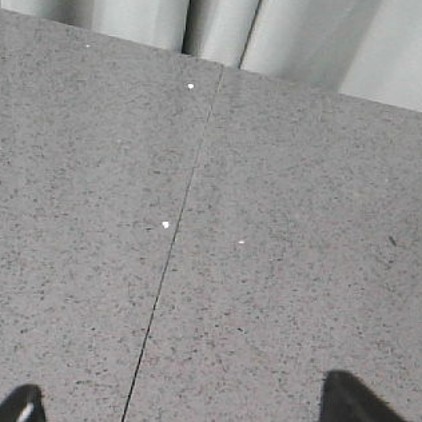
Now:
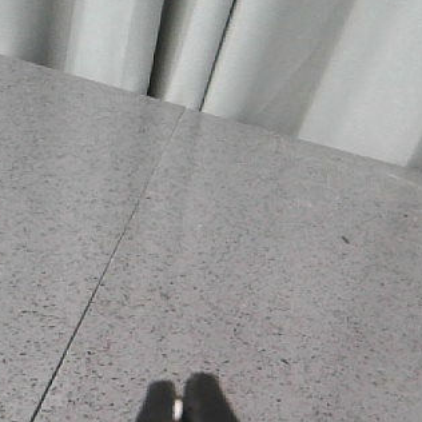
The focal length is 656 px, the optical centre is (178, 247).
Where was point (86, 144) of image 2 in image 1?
[123, 140]
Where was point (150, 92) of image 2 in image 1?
[185, 49]
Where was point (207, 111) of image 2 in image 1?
[247, 68]
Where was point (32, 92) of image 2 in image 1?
[63, 69]
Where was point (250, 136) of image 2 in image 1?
[294, 101]
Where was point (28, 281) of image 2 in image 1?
[79, 341]
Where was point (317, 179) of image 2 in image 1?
[365, 155]
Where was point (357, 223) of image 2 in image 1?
[405, 215]
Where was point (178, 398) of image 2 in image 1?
on the gripper
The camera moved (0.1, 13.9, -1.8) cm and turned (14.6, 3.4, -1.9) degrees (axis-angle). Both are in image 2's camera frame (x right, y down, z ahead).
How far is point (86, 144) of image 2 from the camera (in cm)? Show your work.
Match in image 1: (123, 140)
Lens distortion: small
Corrected for the turn = (123, 140) rotated by (-14.6, -3.4, 1.9) degrees = (85, 306)
Parallax in y = 306 - 144 = 162 px
Pixels from centre = 306 - 247 = 59 px
Depth = (focal length * move down - pixels from centre * move ahead) / parallax = (656 * 13.9 - 59 * (-1.8)) / 162 = (9118.4 - (-106.2)) / 162 = 9224.6 / 162 = 56.9 cm
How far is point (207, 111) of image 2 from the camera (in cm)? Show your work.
Match in image 1: (247, 68)
Lens distortion: small
Corrected for the turn = (247, 68) rotated by (-14.6, -3.4, 1.9) degrees = (209, 241)
Parallax in y = 241 - 111 = 130 px
Pixels from centre = 241 - 247 = -6 px
Depth = (focal length * move down - pixels from centre * move ahead) / parallax = (656 * 13.9 - (-6) * (-1.8)) / 130 = (9118.4 - 10.8) / 130 = 9107.6 / 130 = 70.1 cm
